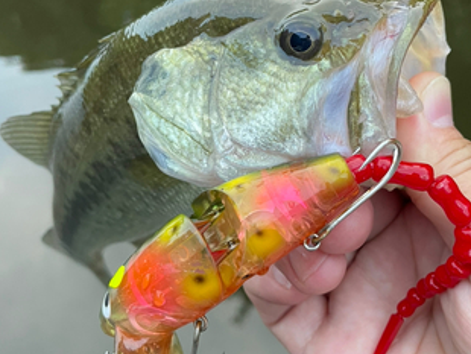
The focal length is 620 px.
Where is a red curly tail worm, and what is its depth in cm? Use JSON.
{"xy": [459, 246], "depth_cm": 21.7}
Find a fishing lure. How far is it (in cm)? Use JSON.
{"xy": [246, 252], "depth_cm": 19.8}
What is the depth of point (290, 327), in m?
0.324
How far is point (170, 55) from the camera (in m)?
0.251
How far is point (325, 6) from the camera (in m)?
0.221
